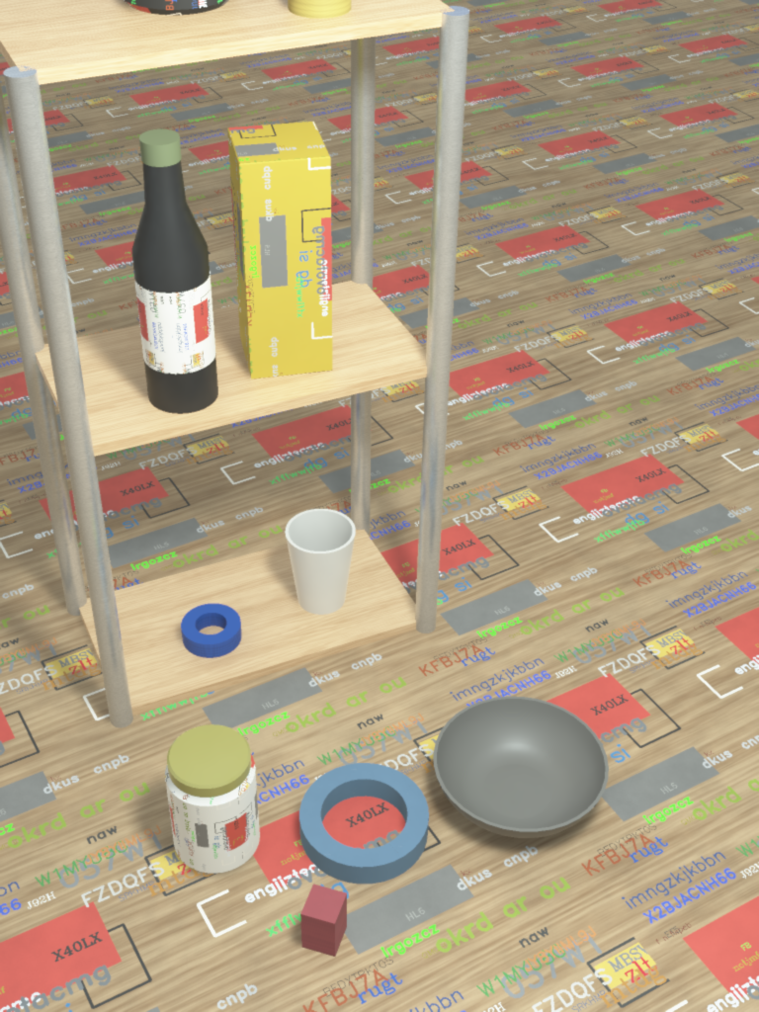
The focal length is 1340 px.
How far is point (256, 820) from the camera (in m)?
1.141
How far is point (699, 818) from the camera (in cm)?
119.8
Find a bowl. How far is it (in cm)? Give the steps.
Location: (520, 766)
Edge pixels: (434, 767), (608, 767)
Apparent size = 608 − 434 = 174 px
Real size ≈ 15.5 cm
Distance = focal length × real size ÷ apparent size = 1340 × 15.5 ÷ 174 = 119.4 cm
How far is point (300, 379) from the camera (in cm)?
116.6
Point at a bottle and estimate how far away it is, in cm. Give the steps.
Location: (173, 286)
Edge pixels: (156, 129), (187, 412)
Apparent size = √((187 − 156)² + (412 − 129)²) = 285 px
Real size ≈ 23.4 cm
Distance = focal length × real size ÷ apparent size = 1340 × 23.4 ÷ 285 = 110.0 cm
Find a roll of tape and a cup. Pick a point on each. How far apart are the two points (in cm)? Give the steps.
Roll of tape: at (358, 859), depth ≈ 113.0 cm
Cup: at (320, 568), depth ≈ 133.4 cm
Offset across the image ≈ 24.0 cm
Depth offset = 133.4 − 113.0 = 20.4 cm
Straight-line distance = √(offset across the image² + depth offset²) = √(24.0² + 20.4²) = 31.5 cm
